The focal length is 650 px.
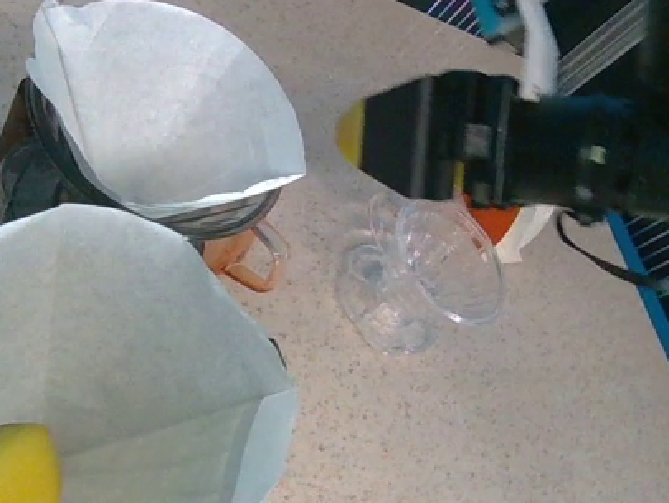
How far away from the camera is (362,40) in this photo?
2.284ft

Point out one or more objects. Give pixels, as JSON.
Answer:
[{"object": "clear dripper", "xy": [423, 268]}]

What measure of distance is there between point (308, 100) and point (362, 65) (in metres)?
0.11

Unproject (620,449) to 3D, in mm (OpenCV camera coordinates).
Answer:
(278, 192, 617)

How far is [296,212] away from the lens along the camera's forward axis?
518 millimetres

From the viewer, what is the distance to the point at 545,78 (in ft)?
1.05

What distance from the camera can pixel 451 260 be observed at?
1.686 feet

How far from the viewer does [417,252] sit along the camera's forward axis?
1.677 ft

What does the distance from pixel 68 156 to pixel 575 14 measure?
2.761ft

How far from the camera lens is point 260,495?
181 millimetres

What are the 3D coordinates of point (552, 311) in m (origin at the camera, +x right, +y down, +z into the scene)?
(0.227, 0.063, 0.661)

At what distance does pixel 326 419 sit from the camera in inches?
17.42

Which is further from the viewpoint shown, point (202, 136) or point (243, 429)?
point (202, 136)

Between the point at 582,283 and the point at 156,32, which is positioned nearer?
the point at 156,32

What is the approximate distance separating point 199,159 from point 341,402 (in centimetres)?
23.1

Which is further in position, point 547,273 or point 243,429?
point 547,273

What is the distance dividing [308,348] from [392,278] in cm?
11.5

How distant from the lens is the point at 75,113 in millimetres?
257
